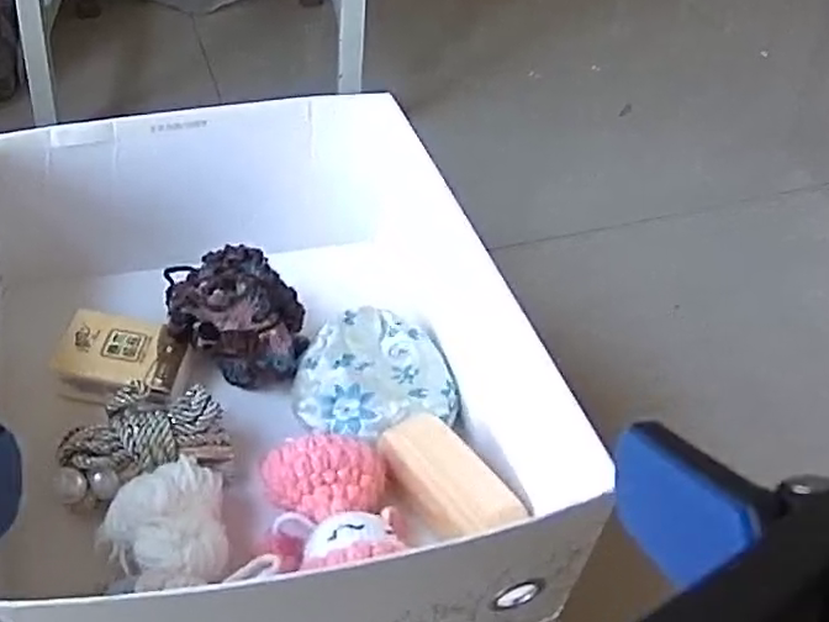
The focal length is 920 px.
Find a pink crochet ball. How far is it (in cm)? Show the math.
Location: (322, 473)
Edge pixels: (260, 487), (387, 466)
Size in pixels = √((387 − 260)² + (487 − 466)²) = 129 px
Physical size ≈ 6.2 cm
Depth = focal length × physical size ÷ size in pixels = 920 × 6.2 ÷ 129 = 44.2 cm
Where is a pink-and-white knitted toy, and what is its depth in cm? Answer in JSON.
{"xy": [342, 539], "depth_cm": 38.5}
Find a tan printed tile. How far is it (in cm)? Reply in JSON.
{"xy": [109, 346], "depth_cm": 50.3}
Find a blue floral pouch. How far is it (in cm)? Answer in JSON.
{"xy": [375, 375], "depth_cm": 48.8}
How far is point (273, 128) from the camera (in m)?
0.56
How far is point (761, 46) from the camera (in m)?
1.26
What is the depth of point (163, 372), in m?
0.49
